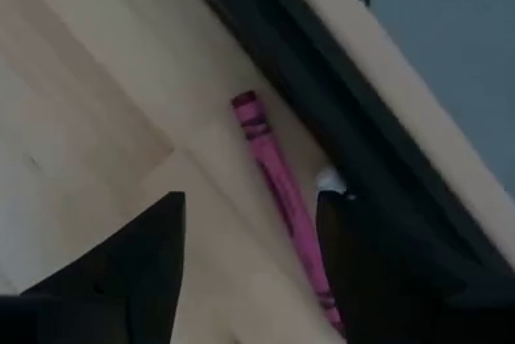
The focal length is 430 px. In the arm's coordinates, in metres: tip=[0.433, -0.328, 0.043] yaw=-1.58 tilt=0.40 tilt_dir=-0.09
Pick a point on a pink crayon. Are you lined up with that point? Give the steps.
Pink crayon: at (278, 186)
Going straight down, the gripper lands at: (242, 193)
Error right in the image ≈ 0.012 m
Error up in the image ≈ 0.002 m
Image right, in the arm's axes = (cos(yaw), sin(yaw)) = (cos(-1.58), sin(-1.58)) = (-0.009, -1.000)
Image up, in the arm's axes = (-sin(yaw), cos(yaw)) = (1.000, -0.009)
Move = error right × image right + error up × image up = 0.012 × (-0.009, -1.000) + 0.002 × (1.000, -0.009) = (0.002, -0.012) m
Goal = tip + move = (0.433, -0.328) + (0.002, -0.012) = (0.435, -0.340) m
Distance to move = √(0.002² + (-0.012)²) = 0.012 m
Lined up (within 0.02 m)? 0.012 < 0.02, so yes
